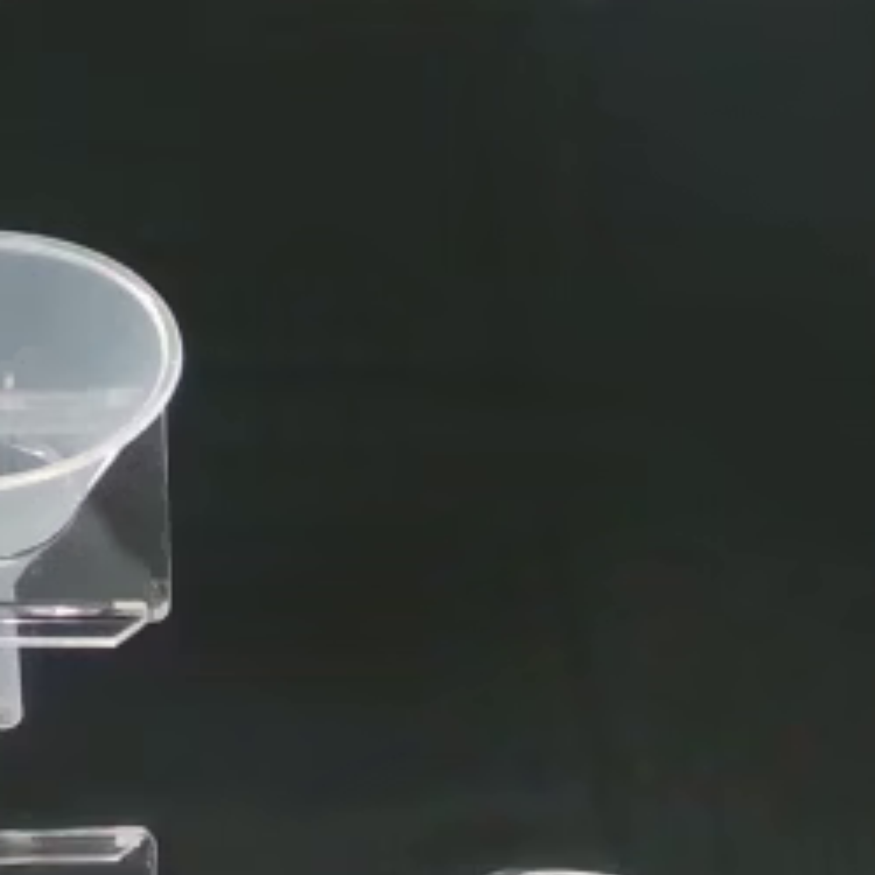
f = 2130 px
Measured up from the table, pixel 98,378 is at 197 millimetres.
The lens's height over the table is 491 millimetres.
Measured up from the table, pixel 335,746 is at 0 millimetres.
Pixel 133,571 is 176 millimetres above the table.
